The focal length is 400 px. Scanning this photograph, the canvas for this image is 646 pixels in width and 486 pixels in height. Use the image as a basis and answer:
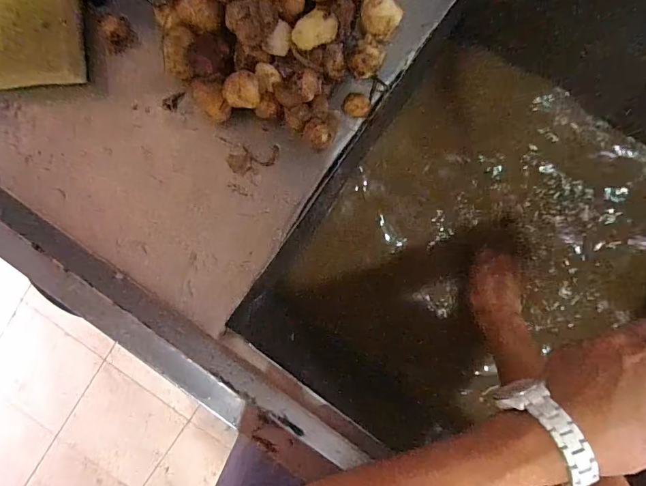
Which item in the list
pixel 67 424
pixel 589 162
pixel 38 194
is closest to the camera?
pixel 38 194

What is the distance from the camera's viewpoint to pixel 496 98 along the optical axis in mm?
462

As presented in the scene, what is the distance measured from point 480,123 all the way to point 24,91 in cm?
43.3

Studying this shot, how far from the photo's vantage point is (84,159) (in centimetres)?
29.8

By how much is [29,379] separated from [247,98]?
124.0 cm

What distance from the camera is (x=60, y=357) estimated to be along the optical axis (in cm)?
110.8

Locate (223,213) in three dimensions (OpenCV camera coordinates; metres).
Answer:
(-0.073, -0.022, 0.298)

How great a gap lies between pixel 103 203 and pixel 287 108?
153 mm

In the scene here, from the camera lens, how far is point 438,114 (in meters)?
0.474

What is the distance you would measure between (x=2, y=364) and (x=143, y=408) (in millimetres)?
401

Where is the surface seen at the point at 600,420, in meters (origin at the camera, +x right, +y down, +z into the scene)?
(0.151, 0.096, 0.219)

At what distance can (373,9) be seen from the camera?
0.275 metres

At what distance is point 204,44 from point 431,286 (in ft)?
1.174

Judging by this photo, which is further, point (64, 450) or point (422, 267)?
point (64, 450)

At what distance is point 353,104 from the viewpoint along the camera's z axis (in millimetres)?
280

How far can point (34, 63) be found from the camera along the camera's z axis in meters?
0.278

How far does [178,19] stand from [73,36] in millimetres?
75

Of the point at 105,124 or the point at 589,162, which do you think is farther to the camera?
the point at 589,162

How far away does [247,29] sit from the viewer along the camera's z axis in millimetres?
258

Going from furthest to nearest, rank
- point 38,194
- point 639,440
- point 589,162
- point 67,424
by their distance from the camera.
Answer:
point 67,424 → point 589,162 → point 38,194 → point 639,440

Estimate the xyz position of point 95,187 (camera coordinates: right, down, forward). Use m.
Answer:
(-0.168, -0.041, 0.299)

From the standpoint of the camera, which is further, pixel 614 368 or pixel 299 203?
pixel 299 203

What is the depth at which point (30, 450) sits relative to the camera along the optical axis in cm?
115.0
